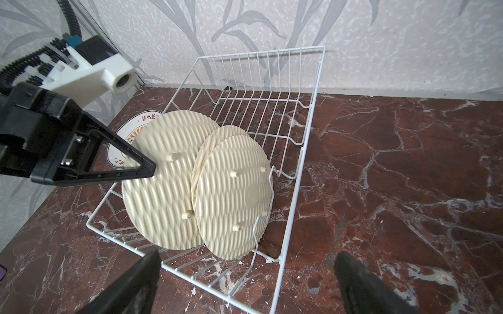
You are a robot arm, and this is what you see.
side-to-side offset of the ribbed cream plate seen at (158, 202) from fingertips
Answer in millimetres. 102 to the left
How far does the arm still need to advance before the fingertips are even with the ribbed cream plate seen at (158, 202)? Answer in millimetres. Digits only. 96
